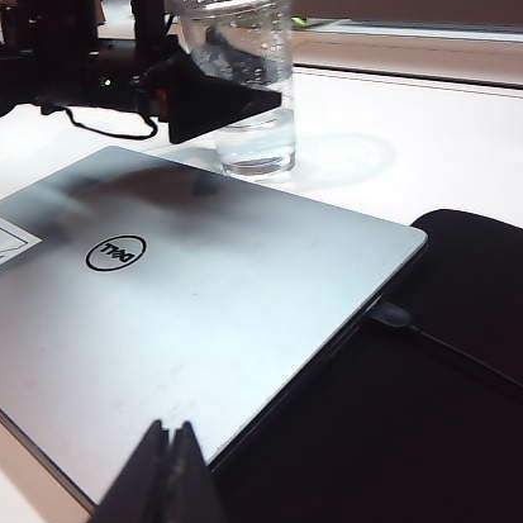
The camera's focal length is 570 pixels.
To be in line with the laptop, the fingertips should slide 2 in to the left.
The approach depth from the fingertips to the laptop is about 8 in.
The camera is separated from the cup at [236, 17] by 15 in.
